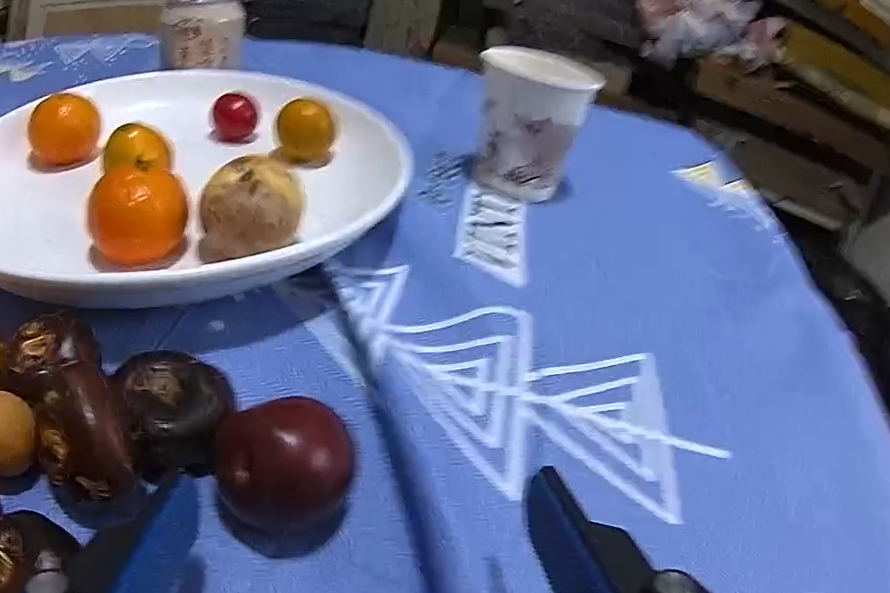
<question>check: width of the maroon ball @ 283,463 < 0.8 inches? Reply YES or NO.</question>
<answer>NO</answer>
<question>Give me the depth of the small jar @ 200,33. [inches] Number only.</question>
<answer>13.3</answer>
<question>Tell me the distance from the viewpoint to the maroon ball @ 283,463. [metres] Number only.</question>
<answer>0.136</answer>
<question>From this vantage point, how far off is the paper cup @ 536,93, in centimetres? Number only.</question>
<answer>27.7</answer>
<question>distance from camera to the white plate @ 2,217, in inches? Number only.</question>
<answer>9.4</answer>
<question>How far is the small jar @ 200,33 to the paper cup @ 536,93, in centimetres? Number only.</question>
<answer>23.6</answer>
